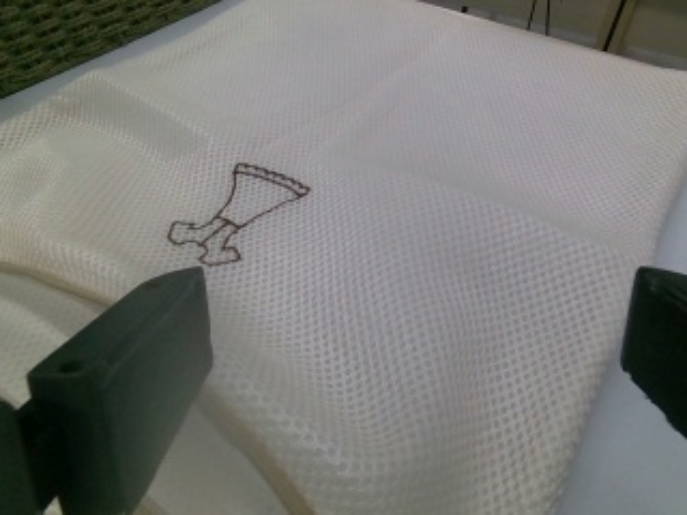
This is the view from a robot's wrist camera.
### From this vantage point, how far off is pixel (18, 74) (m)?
0.356 metres

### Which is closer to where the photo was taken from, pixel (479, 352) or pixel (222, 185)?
pixel (479, 352)

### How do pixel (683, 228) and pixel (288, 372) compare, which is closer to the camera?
pixel (288, 372)

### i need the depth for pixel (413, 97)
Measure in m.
0.324 metres

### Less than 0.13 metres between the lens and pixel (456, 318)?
no

